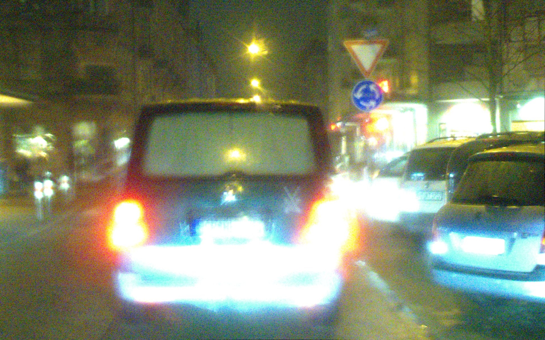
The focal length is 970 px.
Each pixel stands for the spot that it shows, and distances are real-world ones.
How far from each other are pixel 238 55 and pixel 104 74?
152 ft

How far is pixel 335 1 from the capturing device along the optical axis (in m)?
18.3

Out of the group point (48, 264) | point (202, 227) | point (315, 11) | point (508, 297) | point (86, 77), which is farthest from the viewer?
point (86, 77)

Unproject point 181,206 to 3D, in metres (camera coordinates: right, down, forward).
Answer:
(-0.68, 0.31, 7.46)

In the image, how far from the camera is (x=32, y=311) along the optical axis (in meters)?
9.28

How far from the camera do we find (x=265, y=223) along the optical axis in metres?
7.47

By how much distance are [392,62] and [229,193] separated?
1142 centimetres

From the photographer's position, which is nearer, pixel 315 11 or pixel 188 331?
pixel 188 331

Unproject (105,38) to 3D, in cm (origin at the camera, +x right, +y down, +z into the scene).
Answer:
(-910, -702, 5345)

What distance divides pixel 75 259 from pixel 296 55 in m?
6.63

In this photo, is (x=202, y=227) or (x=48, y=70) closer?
(x=202, y=227)

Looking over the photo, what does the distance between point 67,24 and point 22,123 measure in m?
5.80

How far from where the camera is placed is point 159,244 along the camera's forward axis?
24.5ft

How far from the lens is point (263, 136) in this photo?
299 inches

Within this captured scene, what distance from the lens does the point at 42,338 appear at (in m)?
8.14

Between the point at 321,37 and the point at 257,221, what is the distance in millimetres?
11316

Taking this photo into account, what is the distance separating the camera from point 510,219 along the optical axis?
26.3ft

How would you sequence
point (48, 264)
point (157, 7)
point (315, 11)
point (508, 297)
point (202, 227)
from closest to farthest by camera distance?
point (202, 227), point (508, 297), point (48, 264), point (315, 11), point (157, 7)

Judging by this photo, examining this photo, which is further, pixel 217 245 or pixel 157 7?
pixel 157 7

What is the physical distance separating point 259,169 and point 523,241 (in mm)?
2247

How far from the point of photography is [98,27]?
51.9m

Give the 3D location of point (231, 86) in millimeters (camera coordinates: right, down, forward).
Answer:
(-302, -612, 7489)

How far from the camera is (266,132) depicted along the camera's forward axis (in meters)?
7.57
